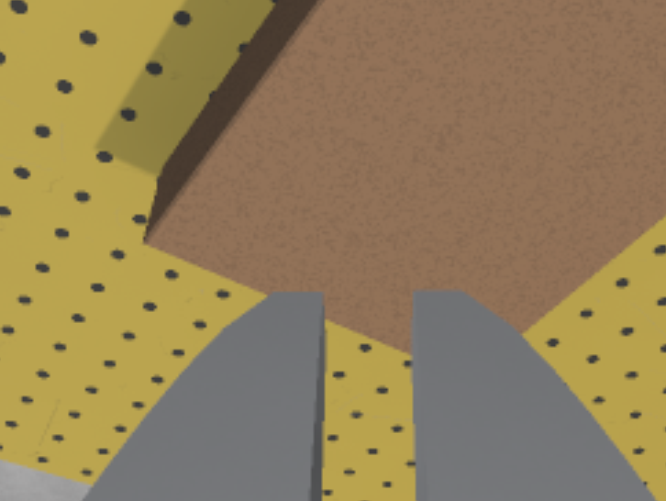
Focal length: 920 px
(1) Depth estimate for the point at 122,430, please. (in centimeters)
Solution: 32.3
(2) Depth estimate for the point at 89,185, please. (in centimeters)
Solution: 24.2
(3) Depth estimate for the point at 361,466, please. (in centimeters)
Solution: 33.6
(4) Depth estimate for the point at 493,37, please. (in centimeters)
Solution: 17.2
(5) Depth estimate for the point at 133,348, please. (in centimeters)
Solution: 29.0
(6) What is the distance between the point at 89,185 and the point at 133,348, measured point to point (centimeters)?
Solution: 6.7
